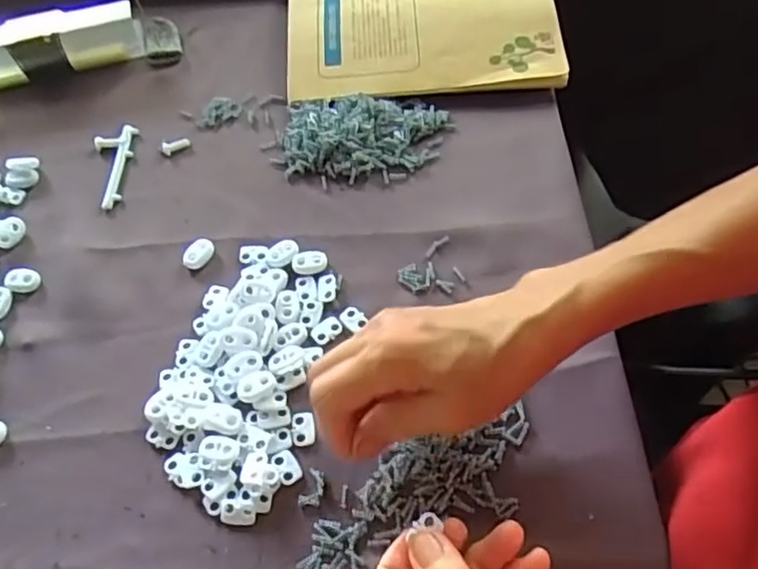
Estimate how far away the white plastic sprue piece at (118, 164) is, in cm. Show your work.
Edge pixels: (125, 124), (103, 210)
True size: about 6.4 cm
Apparent size = sqrt((125 - 103)^2 + (210 - 124)^2) = 89 px
Focal length: about 670 px
Depth = focal length * true size / apparent size = 670 * 6.4 / 89 = 48.2 cm
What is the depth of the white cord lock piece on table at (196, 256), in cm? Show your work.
Edge pixels: (185, 267), (211, 241)
True size: about 2.4 cm
Apparent size = sqrt((211 - 185)^2 + (267 - 241)^2) = 37 px
Depth = focal length * true size / apparent size = 670 * 2.4 / 37 = 43.5 cm
